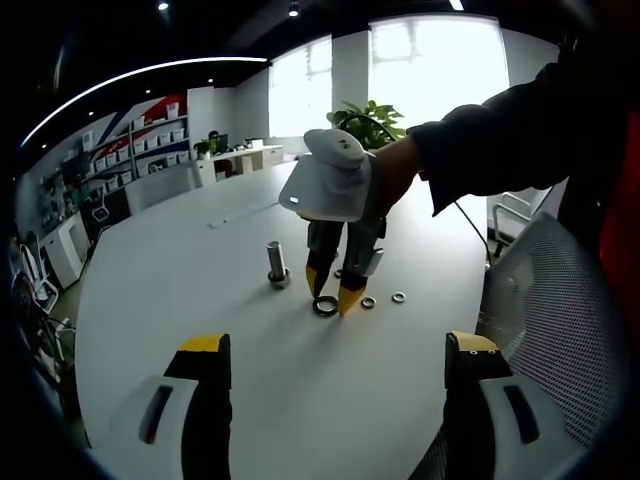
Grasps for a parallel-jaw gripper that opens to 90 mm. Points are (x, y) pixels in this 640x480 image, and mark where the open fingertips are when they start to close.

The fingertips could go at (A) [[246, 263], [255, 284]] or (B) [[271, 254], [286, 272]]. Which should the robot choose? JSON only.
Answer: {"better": "B", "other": "misses"}

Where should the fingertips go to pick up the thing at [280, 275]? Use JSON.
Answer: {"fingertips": [[258, 270], [295, 258]]}

